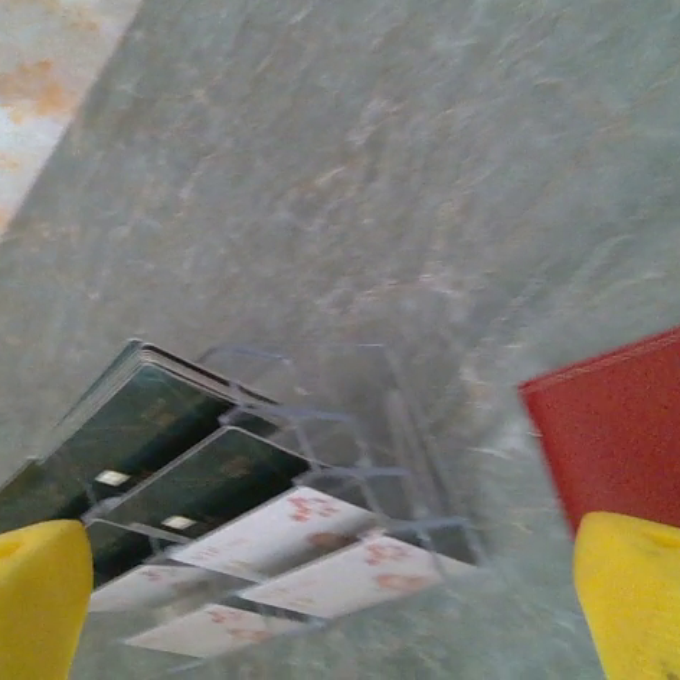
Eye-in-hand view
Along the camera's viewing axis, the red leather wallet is 17.6 cm out.
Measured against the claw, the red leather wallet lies right.
